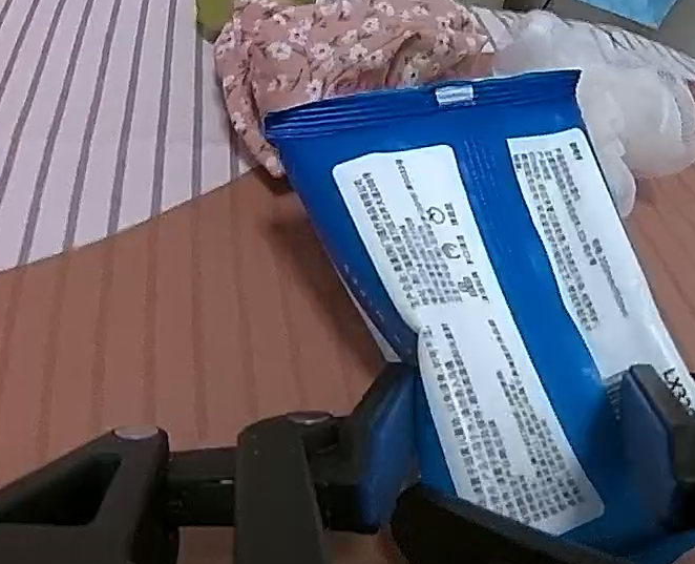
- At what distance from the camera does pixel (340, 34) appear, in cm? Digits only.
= 22.1
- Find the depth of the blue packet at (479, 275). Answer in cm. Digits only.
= 16.2
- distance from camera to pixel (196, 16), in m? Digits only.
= 0.317
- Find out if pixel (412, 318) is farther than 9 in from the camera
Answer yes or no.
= no
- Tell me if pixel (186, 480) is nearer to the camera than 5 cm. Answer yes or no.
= no
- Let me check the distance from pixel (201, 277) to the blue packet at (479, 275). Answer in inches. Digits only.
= 3.3
